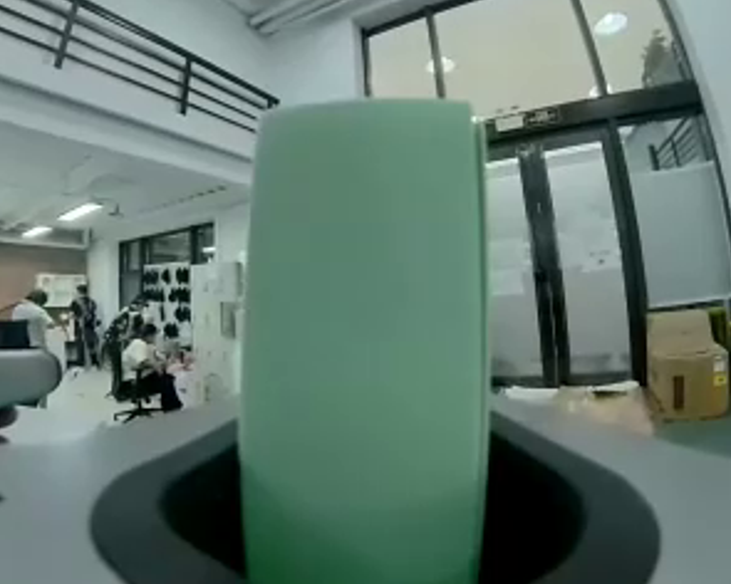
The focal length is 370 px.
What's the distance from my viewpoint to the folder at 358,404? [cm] ~11.9 centimetres
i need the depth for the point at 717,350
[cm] ~196.7 centimetres
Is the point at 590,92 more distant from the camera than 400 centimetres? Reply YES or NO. NO
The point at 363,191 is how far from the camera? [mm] ~111 millimetres
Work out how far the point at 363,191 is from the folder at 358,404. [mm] ~67 millimetres
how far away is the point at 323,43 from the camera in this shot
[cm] ~384.9 centimetres
